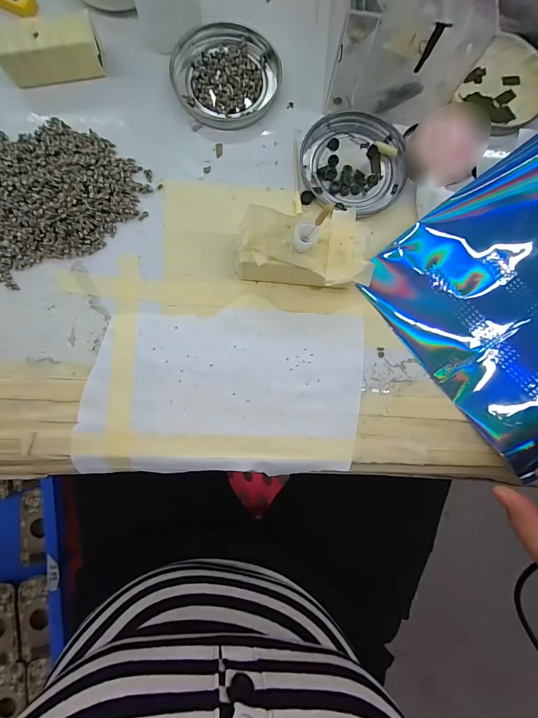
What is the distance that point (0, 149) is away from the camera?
238 millimetres

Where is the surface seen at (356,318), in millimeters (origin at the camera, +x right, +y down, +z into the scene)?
(62, -29, 244)

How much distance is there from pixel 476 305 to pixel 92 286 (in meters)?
0.267

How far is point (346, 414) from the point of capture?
0.777 feet

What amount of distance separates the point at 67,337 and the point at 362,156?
0.250 meters

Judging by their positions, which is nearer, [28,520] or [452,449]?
[452,449]

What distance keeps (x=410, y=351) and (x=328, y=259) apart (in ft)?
0.296

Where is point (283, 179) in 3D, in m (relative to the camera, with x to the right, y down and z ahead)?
(0.011, -0.132, 0.253)

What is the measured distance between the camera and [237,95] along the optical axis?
10.08 inches

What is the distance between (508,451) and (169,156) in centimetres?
31.4

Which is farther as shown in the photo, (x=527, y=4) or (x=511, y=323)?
(x=527, y=4)

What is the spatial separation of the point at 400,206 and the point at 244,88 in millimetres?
146

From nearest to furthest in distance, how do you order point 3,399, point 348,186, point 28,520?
point 3,399 < point 348,186 < point 28,520

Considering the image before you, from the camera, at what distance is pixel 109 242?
0.240m

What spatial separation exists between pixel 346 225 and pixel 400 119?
0.401 ft

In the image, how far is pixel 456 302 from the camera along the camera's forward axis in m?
0.241

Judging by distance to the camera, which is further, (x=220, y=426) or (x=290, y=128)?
(x=290, y=128)

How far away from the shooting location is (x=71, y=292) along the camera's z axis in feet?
0.772

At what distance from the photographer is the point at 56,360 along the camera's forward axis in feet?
0.758

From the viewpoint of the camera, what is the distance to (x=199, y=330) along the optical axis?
0.237 metres

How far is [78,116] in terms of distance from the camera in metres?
0.249

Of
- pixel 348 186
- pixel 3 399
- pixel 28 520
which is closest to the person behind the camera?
pixel 3 399

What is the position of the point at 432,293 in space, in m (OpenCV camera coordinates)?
(0.116, -0.046, 0.243)
